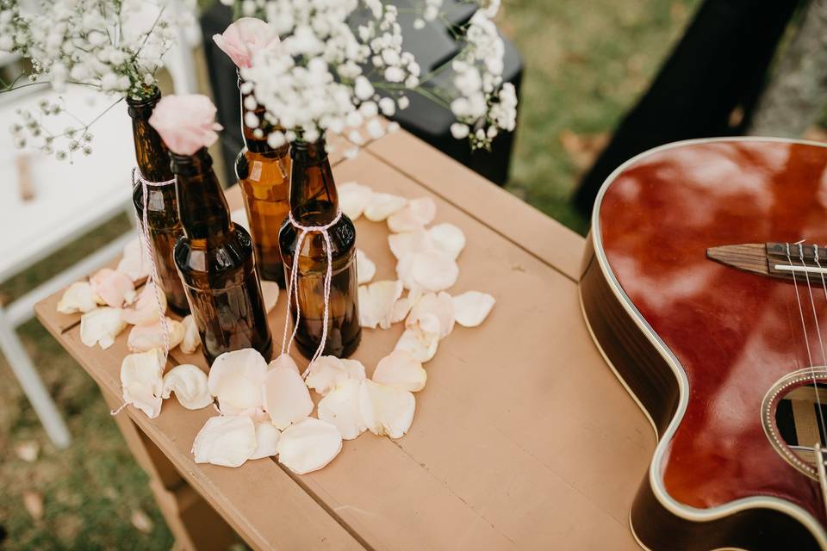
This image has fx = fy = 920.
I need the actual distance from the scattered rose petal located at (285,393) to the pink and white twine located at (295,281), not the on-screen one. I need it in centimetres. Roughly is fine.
8
